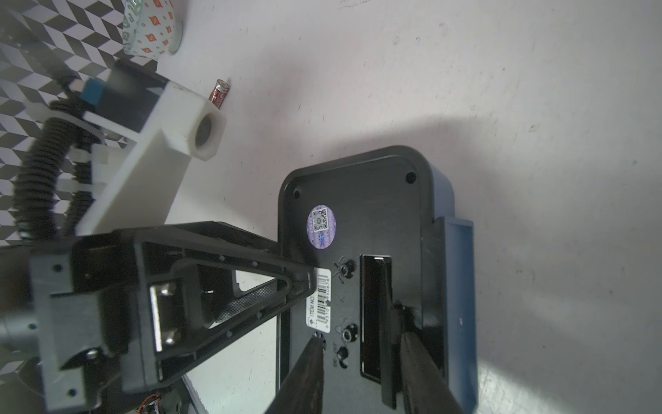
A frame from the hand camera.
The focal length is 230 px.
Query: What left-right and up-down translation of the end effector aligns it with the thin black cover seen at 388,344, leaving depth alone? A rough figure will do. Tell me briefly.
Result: I'd say 2 cm to the right and 0 cm up.
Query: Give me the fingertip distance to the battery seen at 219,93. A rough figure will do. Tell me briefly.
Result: Around 29 cm to the battery seen at 219,93.
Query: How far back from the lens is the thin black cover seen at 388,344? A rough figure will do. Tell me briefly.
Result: About 9 cm.
